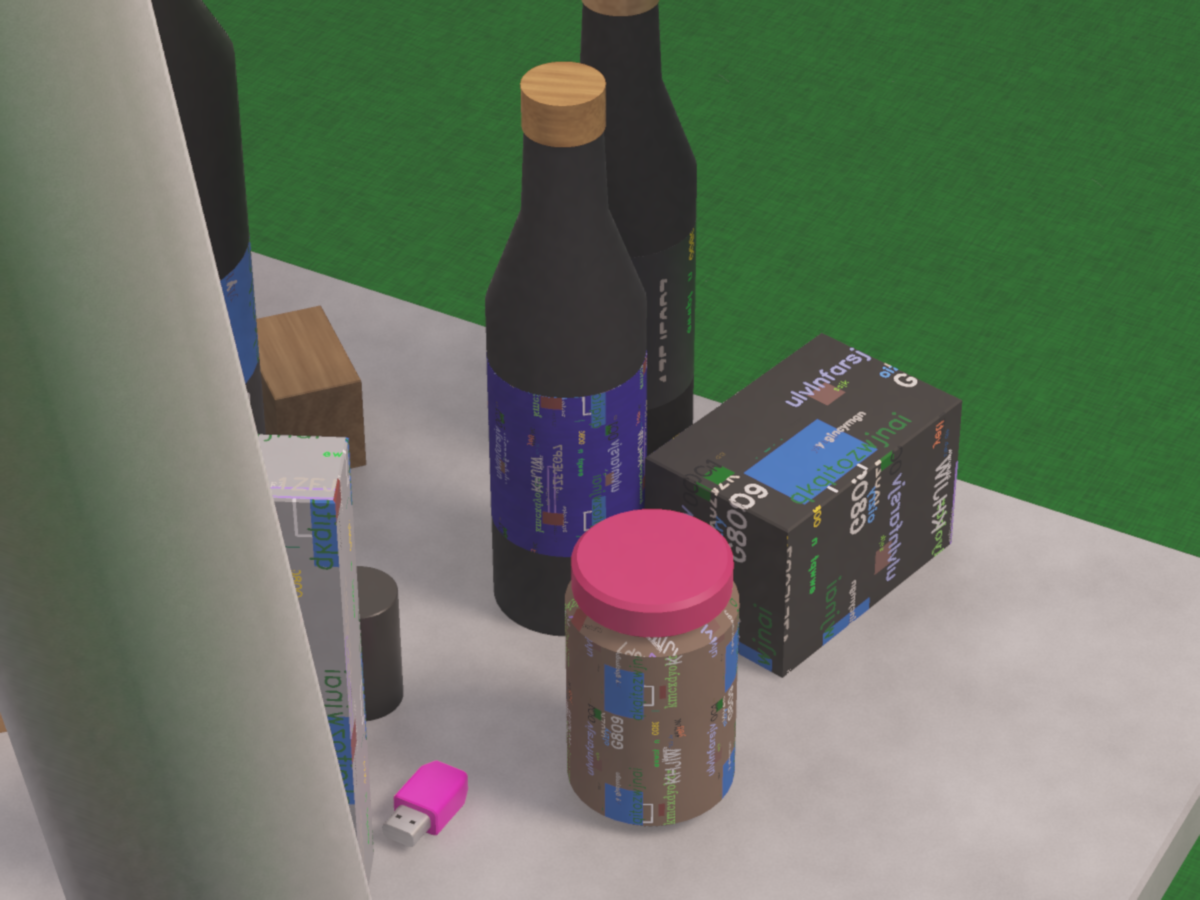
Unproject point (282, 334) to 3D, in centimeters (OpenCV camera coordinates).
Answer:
(-13.1, -4.8, 139.8)

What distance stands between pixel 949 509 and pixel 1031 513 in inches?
1.86

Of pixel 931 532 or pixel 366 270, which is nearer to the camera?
pixel 931 532

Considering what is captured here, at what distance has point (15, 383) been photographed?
27.09 inches

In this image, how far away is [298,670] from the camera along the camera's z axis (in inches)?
31.30

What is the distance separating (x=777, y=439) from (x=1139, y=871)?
8.48 inches

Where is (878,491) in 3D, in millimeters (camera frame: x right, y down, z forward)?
(106, 16, 1289)

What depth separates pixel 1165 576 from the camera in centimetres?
134.0

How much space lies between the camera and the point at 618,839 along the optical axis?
1222 mm

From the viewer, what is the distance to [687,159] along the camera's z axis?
51.72 inches

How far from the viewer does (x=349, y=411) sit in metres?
1.379

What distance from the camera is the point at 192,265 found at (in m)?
0.702

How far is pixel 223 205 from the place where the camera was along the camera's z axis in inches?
47.98

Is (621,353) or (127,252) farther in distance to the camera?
(621,353)

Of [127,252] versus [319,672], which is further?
[319,672]

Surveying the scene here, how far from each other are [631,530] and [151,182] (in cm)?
53.4

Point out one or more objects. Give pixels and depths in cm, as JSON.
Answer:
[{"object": "jar", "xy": [651, 667], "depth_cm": 117.3}, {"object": "bottle", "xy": [561, 354], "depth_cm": 123.0}]
